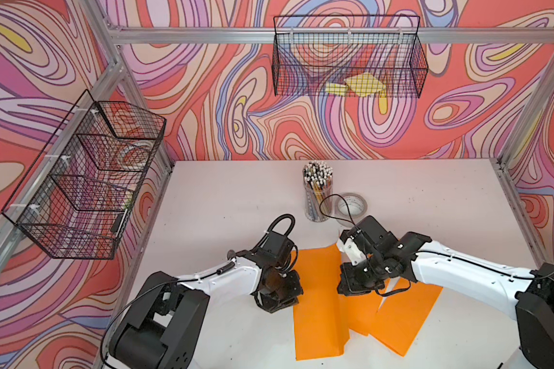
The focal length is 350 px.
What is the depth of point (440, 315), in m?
0.893
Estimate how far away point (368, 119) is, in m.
1.152
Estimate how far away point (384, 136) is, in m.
1.200
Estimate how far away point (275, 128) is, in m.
1.170
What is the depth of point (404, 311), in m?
0.897
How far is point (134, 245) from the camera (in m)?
1.066
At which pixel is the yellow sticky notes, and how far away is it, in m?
(365, 84), 0.934 m
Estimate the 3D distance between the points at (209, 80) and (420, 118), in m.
0.667
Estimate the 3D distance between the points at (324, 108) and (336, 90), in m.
0.267
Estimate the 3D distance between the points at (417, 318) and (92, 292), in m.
0.808
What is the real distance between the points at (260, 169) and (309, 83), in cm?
36.7
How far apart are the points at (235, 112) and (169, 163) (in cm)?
32.5
